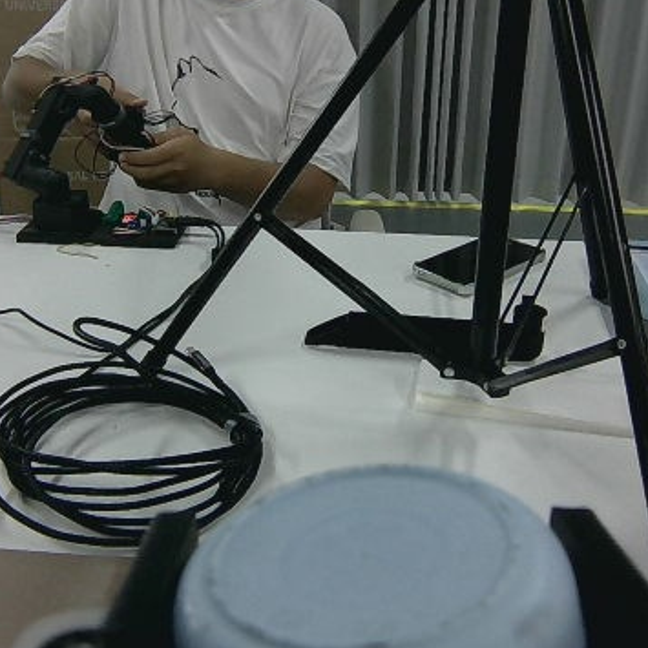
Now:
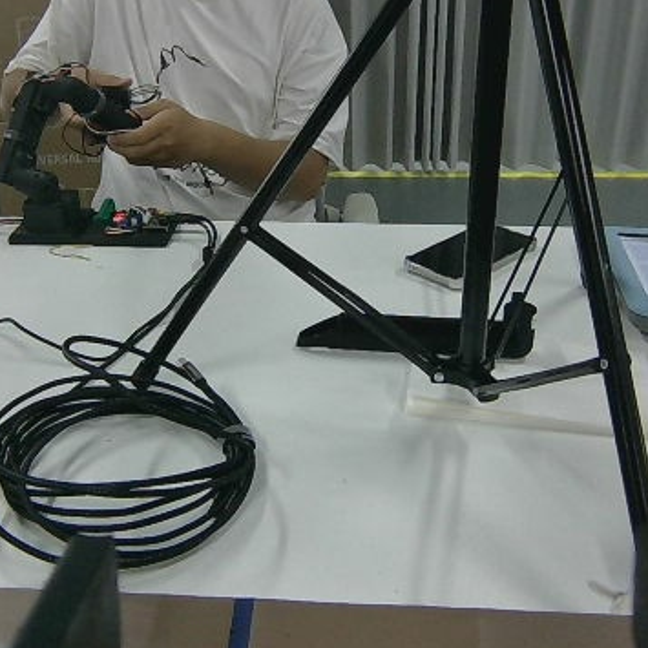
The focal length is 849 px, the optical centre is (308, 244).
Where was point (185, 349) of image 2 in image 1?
[194, 339]
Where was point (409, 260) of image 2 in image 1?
[418, 266]
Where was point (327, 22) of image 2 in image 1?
[343, 44]
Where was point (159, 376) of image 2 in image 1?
[167, 365]
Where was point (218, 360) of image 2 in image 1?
[225, 354]
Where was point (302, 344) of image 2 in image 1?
[309, 342]
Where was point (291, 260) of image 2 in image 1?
[305, 251]
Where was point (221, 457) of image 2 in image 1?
[229, 443]
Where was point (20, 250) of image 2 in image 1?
[28, 248]
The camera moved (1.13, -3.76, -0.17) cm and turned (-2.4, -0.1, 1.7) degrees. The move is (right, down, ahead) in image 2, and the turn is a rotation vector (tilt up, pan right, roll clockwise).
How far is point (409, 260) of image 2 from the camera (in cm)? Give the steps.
In image 1: (418, 266)
Lens distortion: small
Corrected for the turn = (418, 266) rotated by (2.4, 0.1, -1.7) degrees = (420, 227)
Shift in y = 227 − 260 = -33 px
Pixels from centre = 227 − 244 = -17 px
Depth = (focal length × move down − pixels from centre × move ahead) / shift = (849 × (-3.76) − (-17) × (-0.17)) / (-33) = (-3192.24 − 2.89) / (-33) = -3195.13 / (-33) = 96.8 cm
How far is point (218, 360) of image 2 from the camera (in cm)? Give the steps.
In image 1: (225, 354)
Lens distortion: small
Corrected for the turn = (225, 354) rotated by (2.4, 0.1, -1.7) degrees = (230, 320)
Shift in y = 320 − 360 = -40 px
Pixels from centre = 320 − 244 = 76 px
Depth = (focal length × move down − pixels from centre × move ahead) / shift = (849 × (-3.76) − 76 × (-0.17)) / (-40) = (-3192.24 − (-12.92)) / (-40) = -3179.32 / (-40) = 79.5 cm
